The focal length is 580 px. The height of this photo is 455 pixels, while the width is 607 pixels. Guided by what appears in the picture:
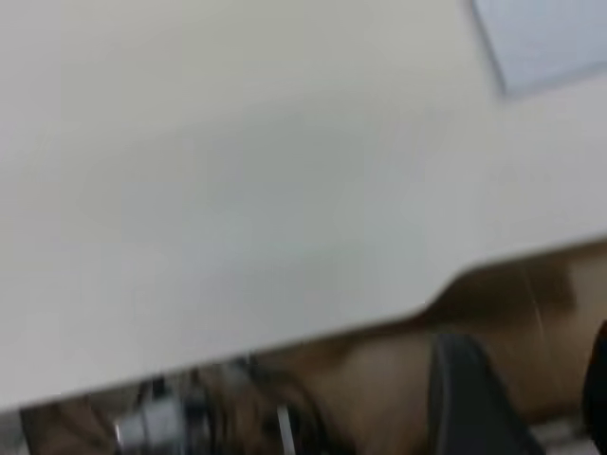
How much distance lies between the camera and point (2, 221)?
0.464 meters

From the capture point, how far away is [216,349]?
1.428ft

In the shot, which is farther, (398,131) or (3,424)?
(3,424)

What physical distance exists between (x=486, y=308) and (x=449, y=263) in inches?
34.54

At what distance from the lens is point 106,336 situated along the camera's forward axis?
1.448 feet

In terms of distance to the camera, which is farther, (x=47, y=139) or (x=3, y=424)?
(x=3, y=424)

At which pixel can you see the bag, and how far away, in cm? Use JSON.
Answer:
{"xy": [545, 38], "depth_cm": 46.6}

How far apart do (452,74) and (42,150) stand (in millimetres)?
335

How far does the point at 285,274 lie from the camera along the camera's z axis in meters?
0.444

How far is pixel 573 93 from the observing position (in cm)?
45.7

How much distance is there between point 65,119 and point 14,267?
0.125 m

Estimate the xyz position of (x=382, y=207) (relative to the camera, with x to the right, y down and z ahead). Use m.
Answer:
(0.056, -0.021, 0.449)

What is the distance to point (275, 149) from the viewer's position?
1.519 ft

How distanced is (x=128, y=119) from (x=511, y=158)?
30.6 cm

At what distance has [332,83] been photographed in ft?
1.544

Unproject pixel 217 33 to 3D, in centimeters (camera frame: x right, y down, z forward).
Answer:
(-7.6, -16.7, 48.5)

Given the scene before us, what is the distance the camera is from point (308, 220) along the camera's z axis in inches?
17.73
